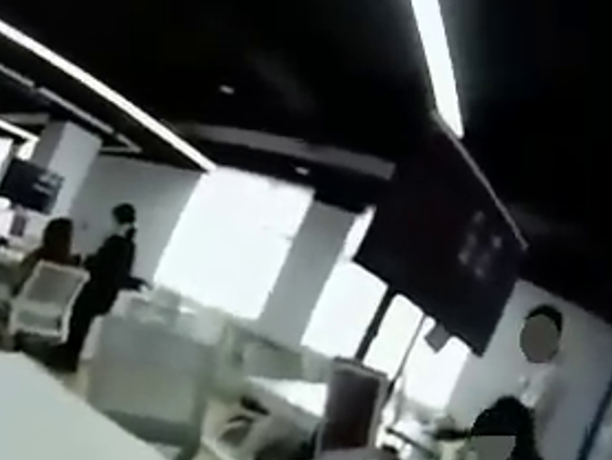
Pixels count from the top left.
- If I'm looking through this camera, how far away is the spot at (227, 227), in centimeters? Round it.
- 565cm.
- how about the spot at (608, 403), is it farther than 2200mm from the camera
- Yes.
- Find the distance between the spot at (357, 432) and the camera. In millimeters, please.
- 995mm.
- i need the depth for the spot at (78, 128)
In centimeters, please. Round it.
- 600cm.
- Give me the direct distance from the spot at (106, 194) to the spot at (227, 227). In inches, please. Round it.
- 82in.
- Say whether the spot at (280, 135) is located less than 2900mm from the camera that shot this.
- No.
